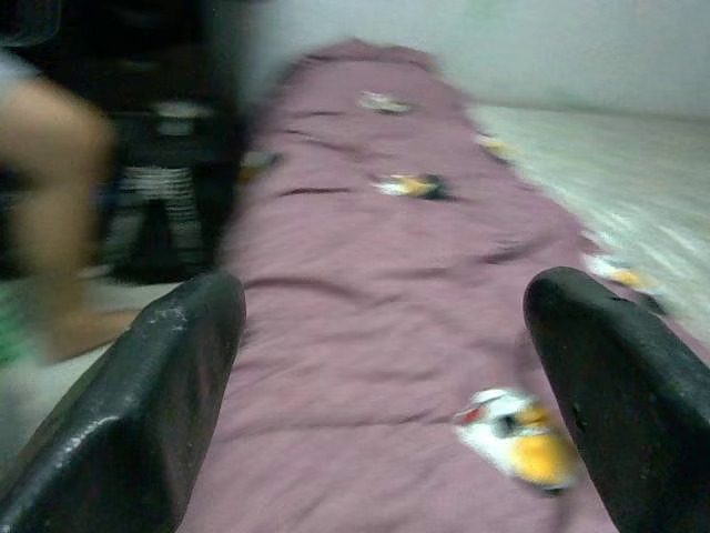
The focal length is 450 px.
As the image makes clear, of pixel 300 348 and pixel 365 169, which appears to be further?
pixel 365 169

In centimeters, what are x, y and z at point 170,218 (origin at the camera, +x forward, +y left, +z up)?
(103.0, 42.6, 11.0)

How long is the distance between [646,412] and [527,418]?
323 millimetres

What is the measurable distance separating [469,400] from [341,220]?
1.109 ft

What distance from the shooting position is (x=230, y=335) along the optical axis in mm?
94

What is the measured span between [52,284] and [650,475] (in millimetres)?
1005

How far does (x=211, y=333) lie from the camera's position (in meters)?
0.080

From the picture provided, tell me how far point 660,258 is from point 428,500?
560mm

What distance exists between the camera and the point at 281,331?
445mm

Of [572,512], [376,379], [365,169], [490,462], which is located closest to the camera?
[572,512]

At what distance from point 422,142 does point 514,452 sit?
700 millimetres

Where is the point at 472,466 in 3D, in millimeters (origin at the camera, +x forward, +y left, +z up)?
(319, -82, -142)

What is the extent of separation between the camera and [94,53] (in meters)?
0.913

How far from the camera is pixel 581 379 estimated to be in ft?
0.260

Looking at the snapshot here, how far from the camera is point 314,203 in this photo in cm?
68.0

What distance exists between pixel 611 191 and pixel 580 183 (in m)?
0.057

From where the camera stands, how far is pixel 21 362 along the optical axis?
36.20 inches

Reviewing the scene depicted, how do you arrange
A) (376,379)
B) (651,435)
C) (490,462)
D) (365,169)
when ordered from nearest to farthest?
1. (651,435)
2. (490,462)
3. (376,379)
4. (365,169)

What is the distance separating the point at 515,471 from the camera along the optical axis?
317 millimetres

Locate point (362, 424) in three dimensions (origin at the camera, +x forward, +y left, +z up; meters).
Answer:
(0.352, -0.004, -0.123)

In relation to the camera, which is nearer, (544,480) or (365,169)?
(544,480)

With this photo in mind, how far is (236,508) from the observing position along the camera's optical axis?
30.3 centimetres
